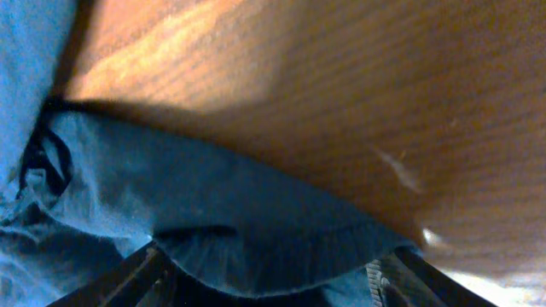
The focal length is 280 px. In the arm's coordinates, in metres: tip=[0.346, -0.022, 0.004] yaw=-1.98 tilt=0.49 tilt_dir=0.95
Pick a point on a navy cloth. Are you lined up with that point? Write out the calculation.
Navy cloth: pixel (256, 222)
Going straight down, the gripper lands at: (269, 253)
Error right in the image ~ -0.007 m
Error up in the image ~ 0.010 m
Image right, in the arm's axes = (cos(yaw), sin(yaw)) = (cos(-1.98), sin(-1.98)) = (-0.398, -0.917)
Image up, in the arm's axes = (-sin(yaw), cos(yaw)) = (0.917, -0.398)
Move = error right * image right + error up * image up = -0.007 * (-0.398, -0.917) + 0.010 * (0.917, -0.398) = (0.012, 0.002) m
Target = tip + move = (0.346, -0.022) + (0.012, 0.002) = (0.358, -0.020) m
Length of the move = sqrt(0.012**2 + 0.002**2) = 0.012 m
Lined up (within 0.02 m)? 0.012 < 0.02, so yes
